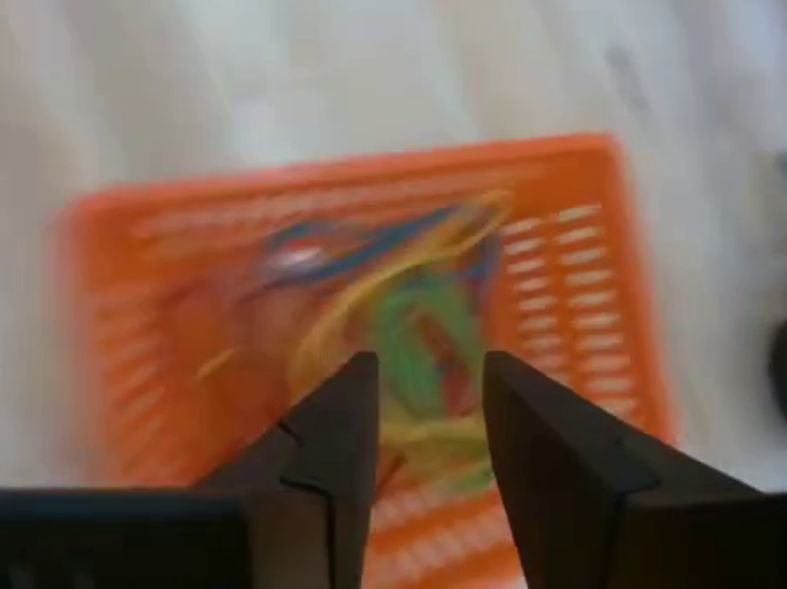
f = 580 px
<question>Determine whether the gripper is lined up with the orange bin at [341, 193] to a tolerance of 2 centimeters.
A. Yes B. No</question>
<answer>B.</answer>
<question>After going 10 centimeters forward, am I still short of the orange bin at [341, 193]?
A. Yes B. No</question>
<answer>B.</answer>
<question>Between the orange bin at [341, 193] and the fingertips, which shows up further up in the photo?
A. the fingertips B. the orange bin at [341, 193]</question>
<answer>B.</answer>
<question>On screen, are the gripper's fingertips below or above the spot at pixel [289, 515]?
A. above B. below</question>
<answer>A.</answer>
